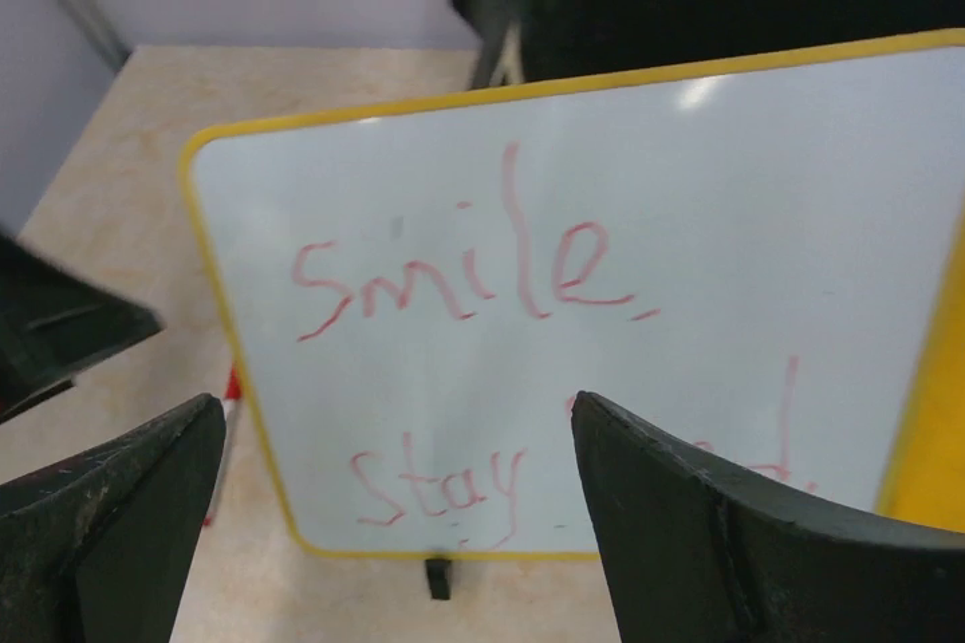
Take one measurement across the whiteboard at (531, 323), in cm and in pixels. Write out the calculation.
Physical size ≈ 34.0 cm
Edge pixels: (240, 360), (942, 271)
Size in the image = √((942 − 240)² + (360 − 271)²) = 708 px
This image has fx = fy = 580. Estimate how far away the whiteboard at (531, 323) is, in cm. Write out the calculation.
Depth = focal length × physical size / size in the image = 580 × 34.0 / 708 = 27.9 cm
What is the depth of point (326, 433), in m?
0.34
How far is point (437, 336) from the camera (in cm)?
30.1
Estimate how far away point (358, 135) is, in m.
0.26
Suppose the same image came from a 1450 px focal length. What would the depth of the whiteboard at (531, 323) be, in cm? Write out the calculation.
Depth = focal length × physical size / size in the image = 1450 × 34.0 / 708 = 69.6 cm
